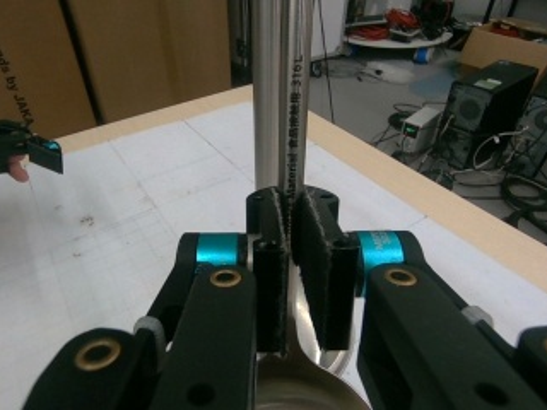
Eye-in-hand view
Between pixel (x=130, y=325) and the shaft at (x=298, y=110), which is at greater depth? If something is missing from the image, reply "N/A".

Pixel (x=130, y=325)

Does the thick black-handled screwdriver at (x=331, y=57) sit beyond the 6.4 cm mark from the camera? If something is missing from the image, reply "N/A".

N/A

